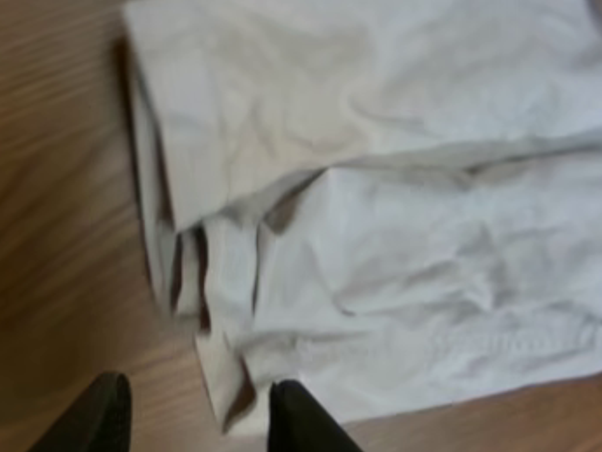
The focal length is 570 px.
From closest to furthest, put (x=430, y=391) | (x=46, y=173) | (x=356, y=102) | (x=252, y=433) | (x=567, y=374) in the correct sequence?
(x=46, y=173), (x=356, y=102), (x=252, y=433), (x=430, y=391), (x=567, y=374)

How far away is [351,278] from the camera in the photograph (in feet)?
1.036

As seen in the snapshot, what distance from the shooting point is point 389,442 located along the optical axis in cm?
35.4

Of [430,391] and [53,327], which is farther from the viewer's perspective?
[430,391]

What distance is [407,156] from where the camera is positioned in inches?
12.48

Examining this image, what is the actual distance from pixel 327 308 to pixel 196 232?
82 mm

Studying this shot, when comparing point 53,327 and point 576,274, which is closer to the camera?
point 53,327

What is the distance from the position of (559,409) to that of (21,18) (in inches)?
15.23

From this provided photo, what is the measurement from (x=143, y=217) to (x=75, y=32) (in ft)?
0.328

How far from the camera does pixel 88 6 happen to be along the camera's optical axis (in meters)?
0.265

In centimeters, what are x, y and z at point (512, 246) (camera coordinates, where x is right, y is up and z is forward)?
(11.5, -1.1, 34.0)

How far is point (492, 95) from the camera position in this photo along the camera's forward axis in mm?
320

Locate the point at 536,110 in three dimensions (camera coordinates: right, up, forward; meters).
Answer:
(0.125, 0.063, 0.329)

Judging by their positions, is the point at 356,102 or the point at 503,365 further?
the point at 503,365

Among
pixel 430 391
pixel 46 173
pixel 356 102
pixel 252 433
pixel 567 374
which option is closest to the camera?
pixel 46 173

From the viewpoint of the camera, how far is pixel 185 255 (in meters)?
0.294

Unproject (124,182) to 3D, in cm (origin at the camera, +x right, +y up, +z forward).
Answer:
(-9.2, 2.3, 28.3)

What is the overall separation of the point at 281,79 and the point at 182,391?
17.7cm

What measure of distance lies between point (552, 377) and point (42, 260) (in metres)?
0.306

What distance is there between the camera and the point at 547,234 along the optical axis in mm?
344

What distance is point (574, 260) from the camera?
0.348 metres

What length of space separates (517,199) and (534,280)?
0.047m

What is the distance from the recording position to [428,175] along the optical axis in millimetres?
323
